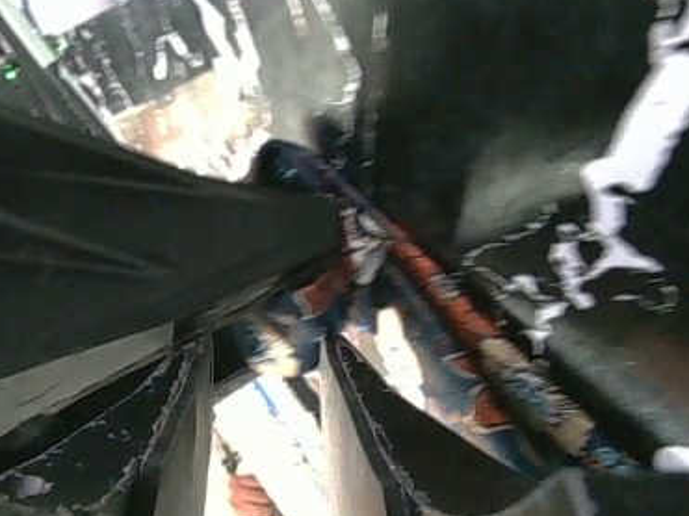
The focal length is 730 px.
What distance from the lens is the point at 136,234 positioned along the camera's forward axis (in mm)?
134

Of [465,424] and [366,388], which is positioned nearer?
[366,388]

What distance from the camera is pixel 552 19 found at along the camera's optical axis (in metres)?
0.079

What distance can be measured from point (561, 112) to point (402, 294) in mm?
67

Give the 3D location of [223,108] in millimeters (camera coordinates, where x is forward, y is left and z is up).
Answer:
(192, 32, 40)

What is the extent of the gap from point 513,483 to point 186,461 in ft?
0.156

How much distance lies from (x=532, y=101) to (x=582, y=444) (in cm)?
6.1

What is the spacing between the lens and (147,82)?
0.809 feet

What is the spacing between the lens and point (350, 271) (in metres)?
0.154

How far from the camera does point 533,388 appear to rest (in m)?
0.128

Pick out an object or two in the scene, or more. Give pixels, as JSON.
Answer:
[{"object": "dark tie", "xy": [454, 336]}]

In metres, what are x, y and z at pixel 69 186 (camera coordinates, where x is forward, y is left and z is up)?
(0.138, 0.054, 0.014)

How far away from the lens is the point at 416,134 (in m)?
0.116

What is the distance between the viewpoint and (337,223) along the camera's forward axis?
0.142 metres

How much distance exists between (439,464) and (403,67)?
5.7cm

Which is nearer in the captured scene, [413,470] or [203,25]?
[413,470]

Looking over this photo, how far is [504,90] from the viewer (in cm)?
9.3

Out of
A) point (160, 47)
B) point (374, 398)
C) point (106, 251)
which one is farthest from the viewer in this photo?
point (160, 47)
